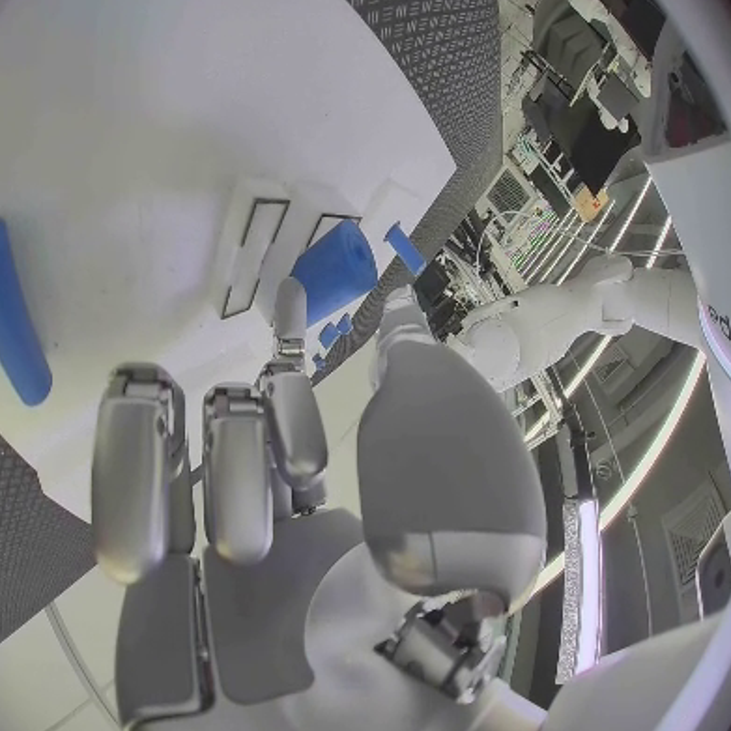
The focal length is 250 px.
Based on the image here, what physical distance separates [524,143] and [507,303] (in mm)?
3870

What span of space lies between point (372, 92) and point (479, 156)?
30.7 cm

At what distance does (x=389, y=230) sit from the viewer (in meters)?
0.221

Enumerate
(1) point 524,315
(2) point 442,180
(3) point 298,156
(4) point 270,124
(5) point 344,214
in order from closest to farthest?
(4) point 270,124 → (3) point 298,156 → (5) point 344,214 → (2) point 442,180 → (1) point 524,315

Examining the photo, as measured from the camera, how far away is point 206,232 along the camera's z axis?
0.262ft

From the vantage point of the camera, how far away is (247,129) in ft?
0.210

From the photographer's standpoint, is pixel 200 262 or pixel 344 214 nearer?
pixel 200 262

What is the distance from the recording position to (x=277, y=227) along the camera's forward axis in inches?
3.79

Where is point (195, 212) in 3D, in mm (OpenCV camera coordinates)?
(-60, -45, 69)

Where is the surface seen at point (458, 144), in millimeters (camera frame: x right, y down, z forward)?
(106, -187, 221)

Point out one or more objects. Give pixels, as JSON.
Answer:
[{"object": "blue rod", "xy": [4, 309]}]

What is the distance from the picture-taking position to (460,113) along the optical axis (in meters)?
0.171

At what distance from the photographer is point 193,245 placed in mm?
78

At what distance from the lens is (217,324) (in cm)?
12.6

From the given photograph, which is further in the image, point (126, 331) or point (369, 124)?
point (369, 124)

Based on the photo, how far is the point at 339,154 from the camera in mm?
109

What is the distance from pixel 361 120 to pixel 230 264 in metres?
0.086

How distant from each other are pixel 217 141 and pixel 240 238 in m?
0.032
